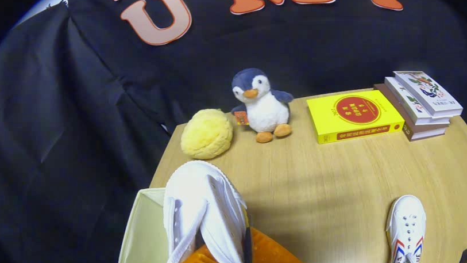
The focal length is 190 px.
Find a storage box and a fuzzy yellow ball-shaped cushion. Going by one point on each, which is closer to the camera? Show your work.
Storage box: at (142, 236), depth: about 31.7 cm
Fuzzy yellow ball-shaped cushion: at (207, 134), depth: about 51.7 cm
Compare the depths: 31.7 < 51.7
Closer to the camera: storage box
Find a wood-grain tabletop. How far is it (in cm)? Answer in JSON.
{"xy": [326, 185], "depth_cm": 38.8}
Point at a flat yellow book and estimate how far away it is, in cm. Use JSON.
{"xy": [355, 115], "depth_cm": 44.4}
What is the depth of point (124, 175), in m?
0.919
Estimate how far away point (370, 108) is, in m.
0.442
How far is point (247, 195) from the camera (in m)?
0.449
